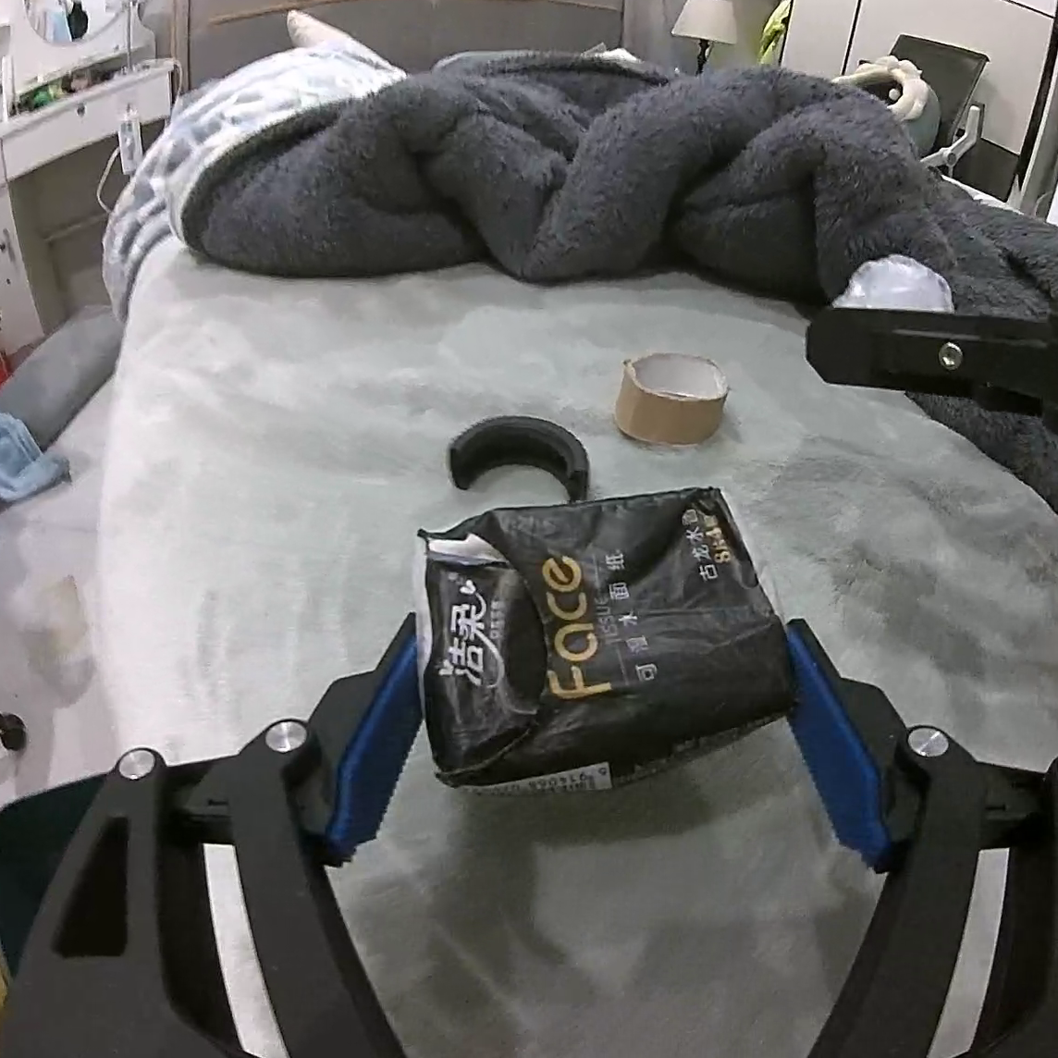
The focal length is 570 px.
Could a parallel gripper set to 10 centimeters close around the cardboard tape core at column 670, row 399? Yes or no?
Yes.
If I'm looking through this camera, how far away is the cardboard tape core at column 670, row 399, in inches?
Depth: 8.5 inches.
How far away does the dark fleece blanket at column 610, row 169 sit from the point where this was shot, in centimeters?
Looks like 31.6 centimeters.
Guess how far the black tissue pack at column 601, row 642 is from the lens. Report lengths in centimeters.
Around 10.1 centimeters.
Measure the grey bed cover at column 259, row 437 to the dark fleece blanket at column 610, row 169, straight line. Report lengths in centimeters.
~25.3 centimeters
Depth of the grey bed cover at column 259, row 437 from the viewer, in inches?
I'd estimate 8.4 inches.
